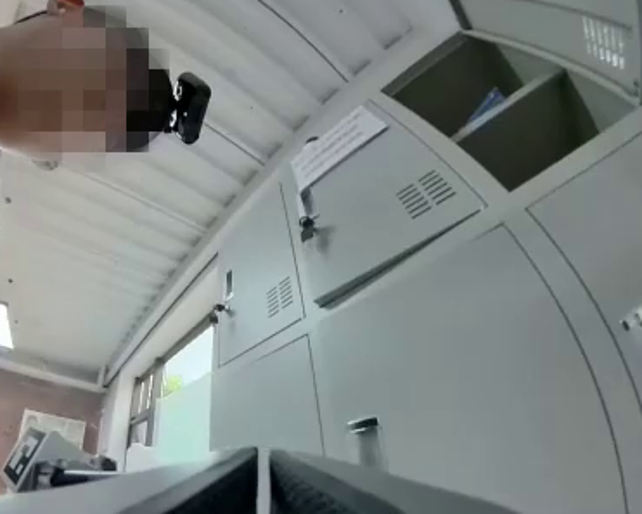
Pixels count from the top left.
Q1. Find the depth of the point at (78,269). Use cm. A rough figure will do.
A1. That's 184 centimeters.

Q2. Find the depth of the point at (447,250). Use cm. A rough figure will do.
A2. That's 31 centimeters.

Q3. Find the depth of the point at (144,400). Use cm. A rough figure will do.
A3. That's 259 centimeters.

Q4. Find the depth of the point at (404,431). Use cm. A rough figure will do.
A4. That's 23 centimeters.

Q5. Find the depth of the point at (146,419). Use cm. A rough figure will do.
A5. That's 235 centimeters.

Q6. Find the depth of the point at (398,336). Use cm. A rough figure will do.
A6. That's 29 centimeters.

